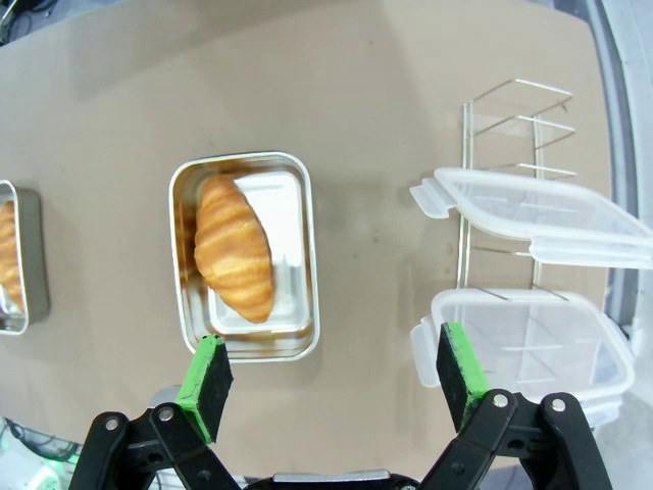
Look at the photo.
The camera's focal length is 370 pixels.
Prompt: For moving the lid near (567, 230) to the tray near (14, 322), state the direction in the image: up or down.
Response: Down

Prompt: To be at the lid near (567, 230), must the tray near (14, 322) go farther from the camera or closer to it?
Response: Closer

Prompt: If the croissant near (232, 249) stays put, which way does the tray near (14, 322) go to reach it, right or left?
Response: Right

